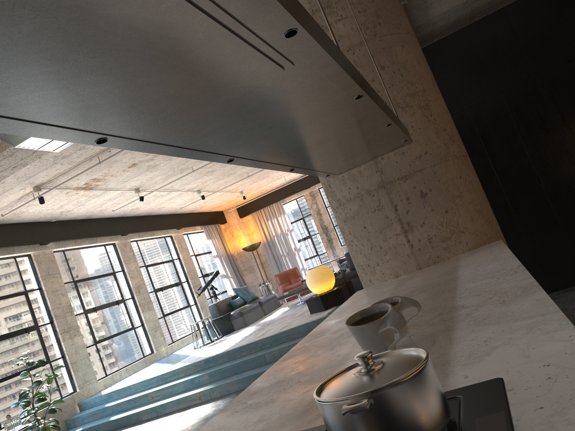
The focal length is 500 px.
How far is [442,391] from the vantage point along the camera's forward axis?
801 millimetres

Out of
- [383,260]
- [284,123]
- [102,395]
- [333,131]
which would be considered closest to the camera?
[284,123]

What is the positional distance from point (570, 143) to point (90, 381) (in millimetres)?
8244

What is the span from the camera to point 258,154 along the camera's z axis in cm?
181

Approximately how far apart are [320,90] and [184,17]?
670 mm

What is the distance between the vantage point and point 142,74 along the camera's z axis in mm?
877

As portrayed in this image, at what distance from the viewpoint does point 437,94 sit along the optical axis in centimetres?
351

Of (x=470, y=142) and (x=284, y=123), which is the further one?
(x=470, y=142)

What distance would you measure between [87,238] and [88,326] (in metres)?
1.78

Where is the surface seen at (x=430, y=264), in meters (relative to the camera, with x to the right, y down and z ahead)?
(0.93, 0.32, 3.22)

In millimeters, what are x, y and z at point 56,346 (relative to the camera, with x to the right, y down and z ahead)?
(-3955, 2250, 8544)

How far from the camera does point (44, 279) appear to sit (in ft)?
28.7

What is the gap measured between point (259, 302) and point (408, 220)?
8239 millimetres

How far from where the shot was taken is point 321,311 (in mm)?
7592

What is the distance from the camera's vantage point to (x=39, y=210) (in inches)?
325

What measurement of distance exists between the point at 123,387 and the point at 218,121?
307 inches

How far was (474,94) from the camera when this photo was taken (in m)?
5.46

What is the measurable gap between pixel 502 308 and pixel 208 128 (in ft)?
3.17

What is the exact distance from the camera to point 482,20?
5414 millimetres

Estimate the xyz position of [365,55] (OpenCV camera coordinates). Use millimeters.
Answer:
(522, -1076, 3343)

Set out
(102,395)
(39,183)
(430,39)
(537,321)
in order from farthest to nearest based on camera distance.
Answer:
1. (102,395)
2. (39,183)
3. (430,39)
4. (537,321)

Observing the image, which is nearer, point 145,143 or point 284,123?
point 145,143

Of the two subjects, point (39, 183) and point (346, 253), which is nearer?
point (39, 183)
